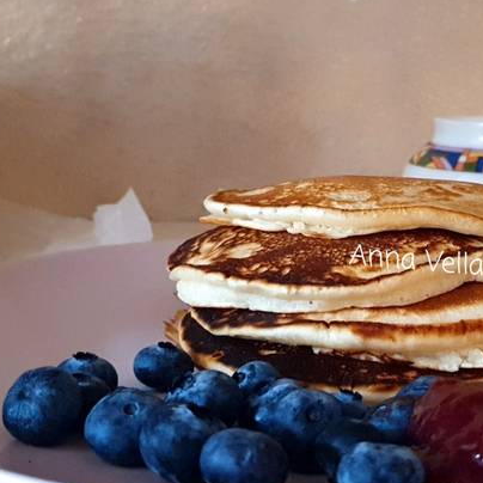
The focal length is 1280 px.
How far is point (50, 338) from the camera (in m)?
0.328
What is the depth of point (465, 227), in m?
0.313
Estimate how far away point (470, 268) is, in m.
0.313
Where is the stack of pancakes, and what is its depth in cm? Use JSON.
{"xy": [390, 283], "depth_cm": 30.1}
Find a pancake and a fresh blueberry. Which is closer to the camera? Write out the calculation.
Pancake: at (442, 324), depth ≈ 30.2 cm
Fresh blueberry: at (244, 466), depth ≈ 25.0 cm
Comparison: 25.0 < 30.2
Answer: fresh blueberry
